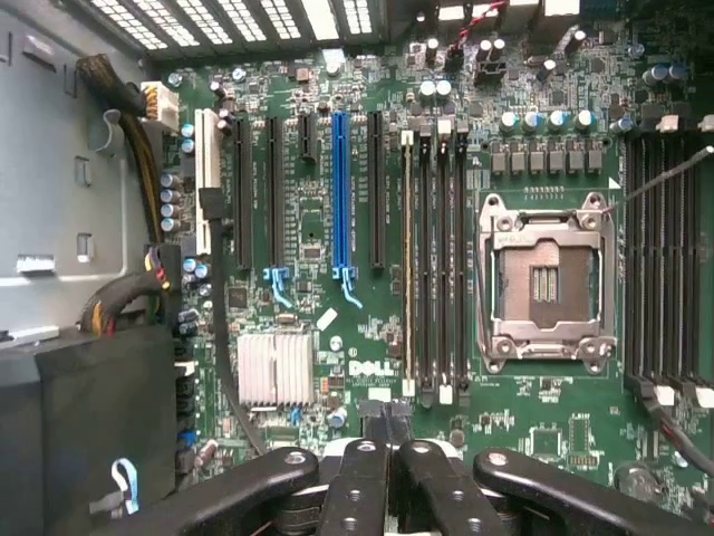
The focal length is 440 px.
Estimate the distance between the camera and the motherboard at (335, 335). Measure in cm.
Maybe 26.6 centimeters.
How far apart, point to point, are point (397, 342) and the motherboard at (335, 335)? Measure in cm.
Estimated: 3.8 centimeters.
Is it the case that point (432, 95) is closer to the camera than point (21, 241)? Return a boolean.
false
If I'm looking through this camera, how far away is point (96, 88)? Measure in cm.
The camera is 21.5 centimeters from point (96, 88).
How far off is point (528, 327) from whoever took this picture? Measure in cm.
It's roughly 24.8 centimeters from the lens.
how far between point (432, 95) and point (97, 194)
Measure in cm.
Just about 19.1 centimeters.
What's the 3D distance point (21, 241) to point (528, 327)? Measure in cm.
Around 25.1 centimeters, point to point.
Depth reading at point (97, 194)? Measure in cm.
The depth is 23.1 centimeters.
